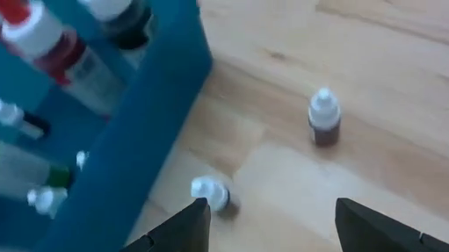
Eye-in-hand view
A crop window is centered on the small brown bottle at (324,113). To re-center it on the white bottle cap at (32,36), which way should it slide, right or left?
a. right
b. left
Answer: b
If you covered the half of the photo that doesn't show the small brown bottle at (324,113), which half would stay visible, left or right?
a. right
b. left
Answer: a
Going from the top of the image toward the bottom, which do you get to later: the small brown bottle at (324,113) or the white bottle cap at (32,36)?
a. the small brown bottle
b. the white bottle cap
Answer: a
